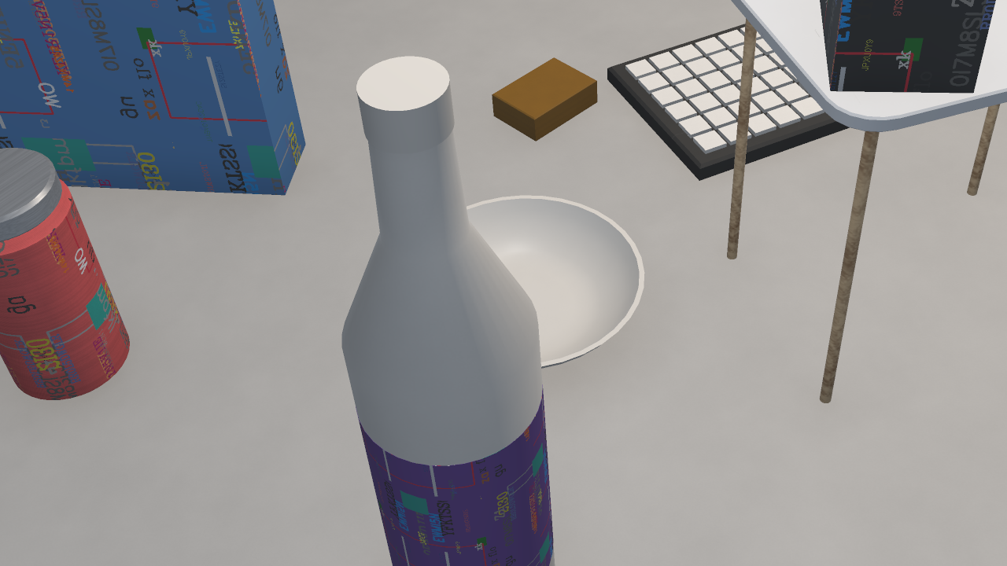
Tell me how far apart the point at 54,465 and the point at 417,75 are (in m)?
0.394

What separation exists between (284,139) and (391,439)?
1.307 ft

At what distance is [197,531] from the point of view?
2.116 feet

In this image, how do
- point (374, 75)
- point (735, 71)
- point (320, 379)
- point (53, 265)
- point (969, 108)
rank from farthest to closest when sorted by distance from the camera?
point (735, 71), point (320, 379), point (53, 265), point (969, 108), point (374, 75)

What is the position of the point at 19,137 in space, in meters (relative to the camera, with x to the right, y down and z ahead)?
(-0.323, -0.097, 0.831)

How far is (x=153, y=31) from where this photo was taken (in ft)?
2.476

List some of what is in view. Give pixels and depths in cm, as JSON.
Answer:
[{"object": "box", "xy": [544, 98], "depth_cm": 86.0}]

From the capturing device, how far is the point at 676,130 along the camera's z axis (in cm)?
83.5

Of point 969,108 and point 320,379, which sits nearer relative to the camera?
point 969,108

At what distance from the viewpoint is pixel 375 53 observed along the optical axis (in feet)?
3.119

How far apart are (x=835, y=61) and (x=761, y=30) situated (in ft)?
0.209

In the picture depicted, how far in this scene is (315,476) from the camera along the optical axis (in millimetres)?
665

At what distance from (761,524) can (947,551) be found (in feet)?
0.293

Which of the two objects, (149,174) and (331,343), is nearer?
(331,343)

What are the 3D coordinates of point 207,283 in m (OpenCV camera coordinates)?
(-0.185, 0.000, 0.779)

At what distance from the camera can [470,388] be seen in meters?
0.451

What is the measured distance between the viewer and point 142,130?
0.812 m

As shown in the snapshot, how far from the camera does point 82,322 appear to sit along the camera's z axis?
0.684 meters
